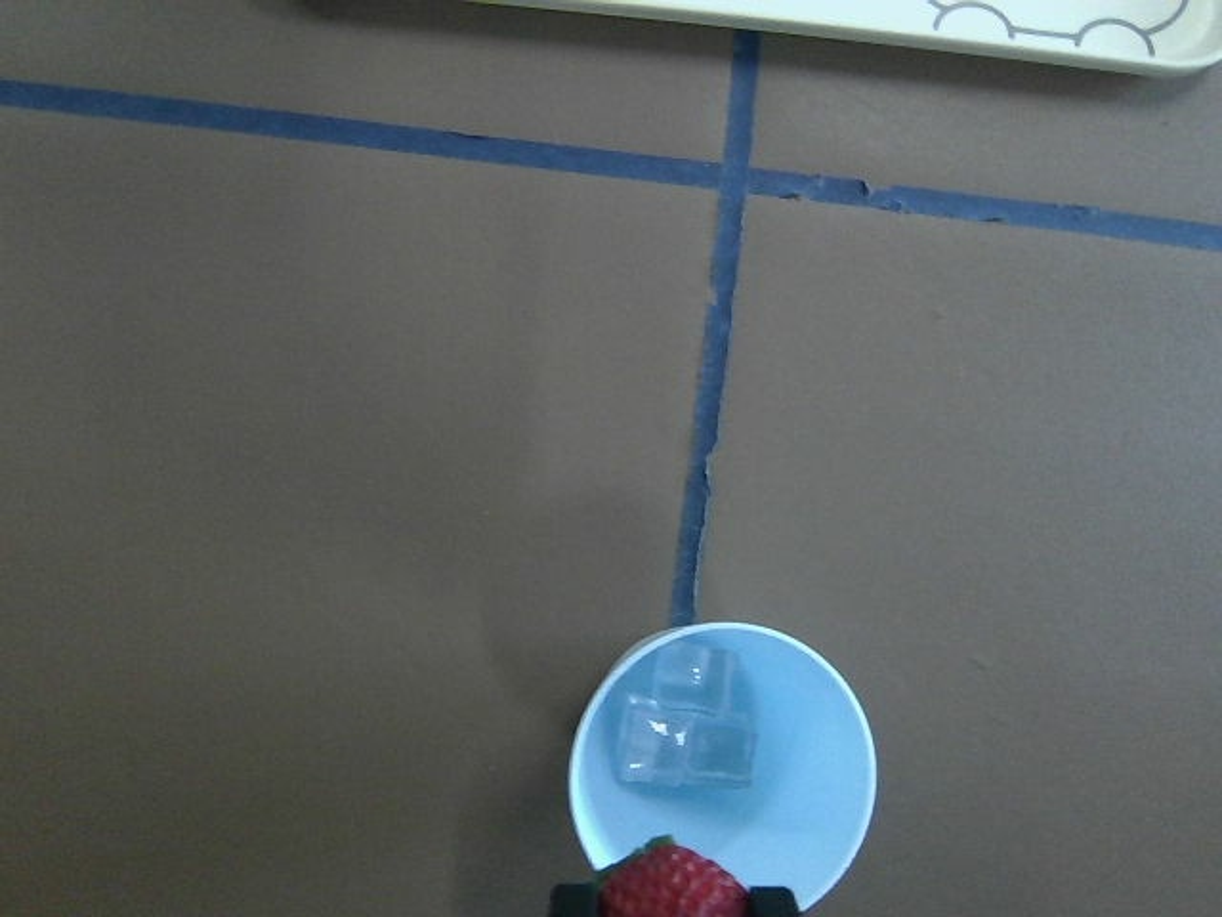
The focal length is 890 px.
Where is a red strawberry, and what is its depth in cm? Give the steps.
Position in the image: (663, 879)
Opposite edges: (602, 876), (730, 876)
Apparent size = 730 - 602 = 128 px
Actual size ≈ 2.2 cm
Distance from the camera = focal length · actual size / apparent size = 890 · 2.2 / 128 = 15.3 cm
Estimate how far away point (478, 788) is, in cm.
30.2
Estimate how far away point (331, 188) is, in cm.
31.6
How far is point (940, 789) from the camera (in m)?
0.307
